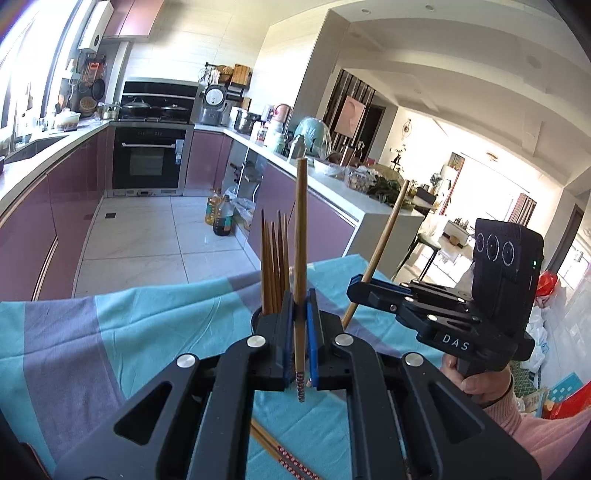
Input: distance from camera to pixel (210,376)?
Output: It's 61 mm away.
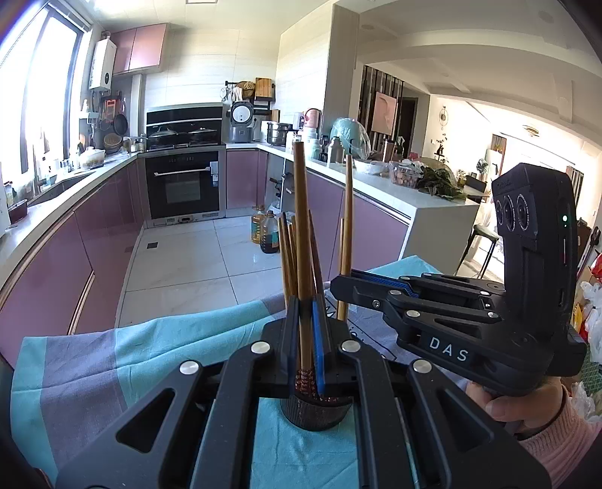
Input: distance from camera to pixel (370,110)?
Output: It's 3070 mm away.
